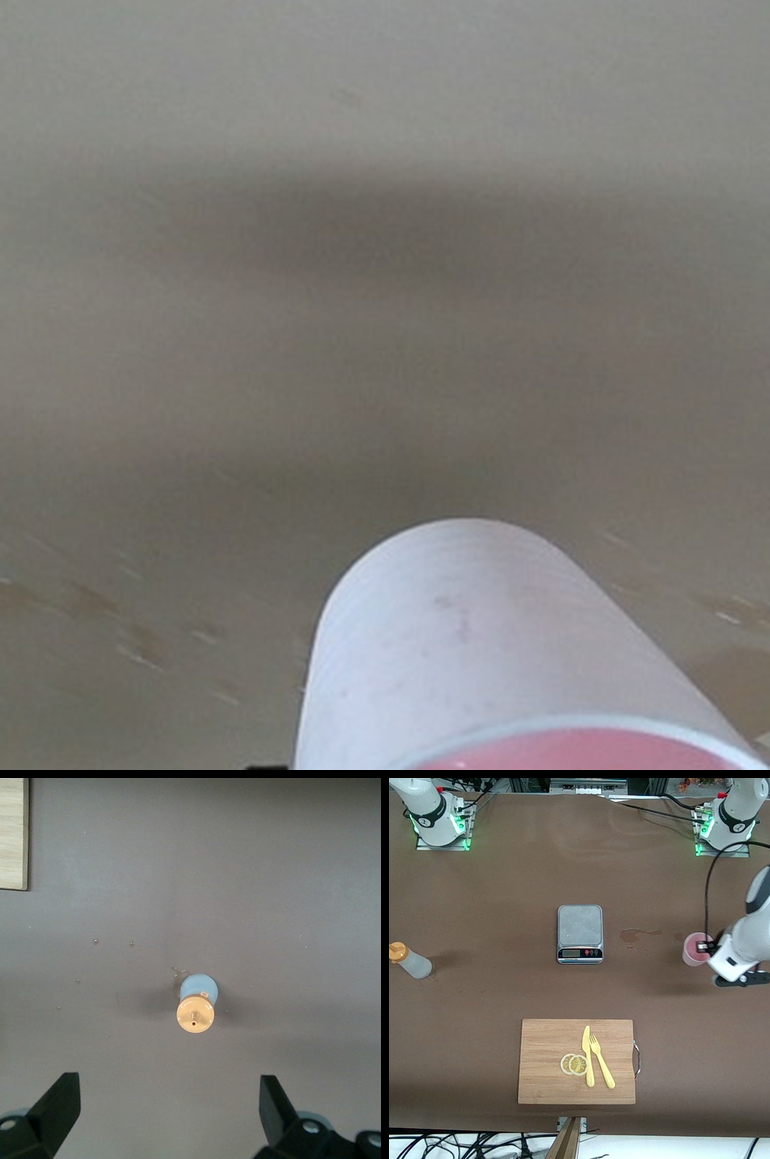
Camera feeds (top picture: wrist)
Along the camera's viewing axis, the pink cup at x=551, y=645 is 153 millimeters out.
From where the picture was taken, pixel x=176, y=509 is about 378 millimeters away.
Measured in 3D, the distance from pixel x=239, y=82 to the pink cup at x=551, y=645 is 232 millimeters.
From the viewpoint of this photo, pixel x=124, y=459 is 371 millimeters away.
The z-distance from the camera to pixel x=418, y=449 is 370 millimeters.
